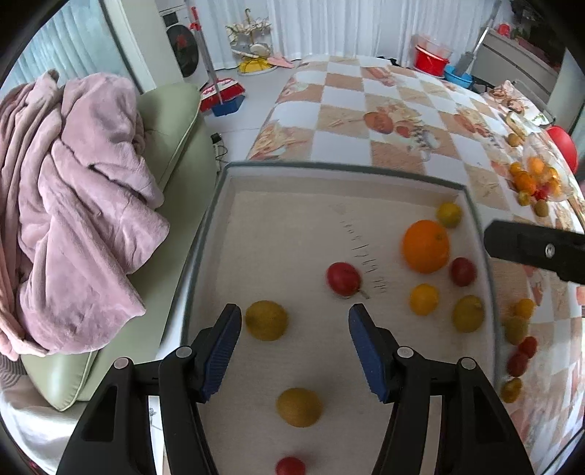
1. Find the real distance, not the image one, between the shallow grey-rimmed box seen at [329, 169] and the yellow-green fruit seen at [266, 320]. [centimeters]
Roughly 11.5 cm in a straight line.
2. How do the yellow-green fruit seen at [266, 320] and the point at [295, 293] compare, which is closer to the camera?
The yellow-green fruit seen at [266, 320], by the look of it.
3. depth of the small yellow fruit seen at [449, 215]
[centimeters]
Its depth is about 15.9 cm.
4. The red fruit seen at [343, 278]: less than 9 cm from camera? Yes or no?
no
5. what depth is the shallow grey-rimmed box seen at [329, 169] at
[centimeters]
16.1 cm, roughly.
6. Between the point at [247, 338] and the small yellow fruit seen at [449, 215], how far is it? [centimeters]
Straight line: 18.8 cm.
